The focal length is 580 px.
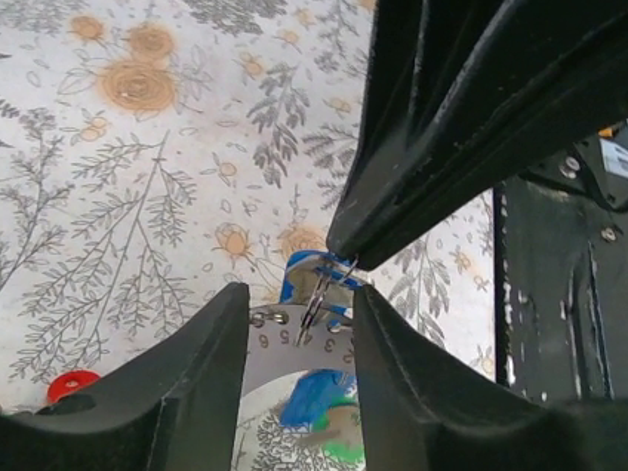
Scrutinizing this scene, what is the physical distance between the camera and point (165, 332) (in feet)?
0.866

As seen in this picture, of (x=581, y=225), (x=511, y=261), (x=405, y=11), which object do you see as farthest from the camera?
(x=581, y=225)

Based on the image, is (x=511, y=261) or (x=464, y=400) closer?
(x=464, y=400)

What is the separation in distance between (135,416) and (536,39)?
0.091 meters

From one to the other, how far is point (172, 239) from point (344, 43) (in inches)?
8.37

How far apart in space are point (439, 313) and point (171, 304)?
0.142 m

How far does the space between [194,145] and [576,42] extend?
0.831 ft

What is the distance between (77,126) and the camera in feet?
1.018

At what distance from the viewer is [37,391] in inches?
9.25

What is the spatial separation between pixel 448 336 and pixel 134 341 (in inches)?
6.30

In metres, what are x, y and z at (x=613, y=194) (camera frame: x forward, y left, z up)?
(0.405, -0.212, 0.029)

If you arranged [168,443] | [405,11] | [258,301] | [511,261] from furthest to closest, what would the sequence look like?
[511,261]
[258,301]
[405,11]
[168,443]

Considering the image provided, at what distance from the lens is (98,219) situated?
11.19 inches

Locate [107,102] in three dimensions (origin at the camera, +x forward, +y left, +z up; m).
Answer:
(0.325, 0.118, 0.076)

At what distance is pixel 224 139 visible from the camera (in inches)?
13.21

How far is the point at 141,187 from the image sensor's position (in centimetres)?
30.2

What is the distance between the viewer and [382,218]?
138mm

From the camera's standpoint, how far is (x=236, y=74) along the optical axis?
0.368 m

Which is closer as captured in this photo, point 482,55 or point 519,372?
point 482,55

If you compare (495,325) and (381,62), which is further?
(495,325)

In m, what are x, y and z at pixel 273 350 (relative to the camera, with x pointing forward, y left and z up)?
(0.171, 0.012, -0.034)

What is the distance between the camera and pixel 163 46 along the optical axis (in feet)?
1.188

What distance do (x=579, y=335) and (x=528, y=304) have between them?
0.034 meters
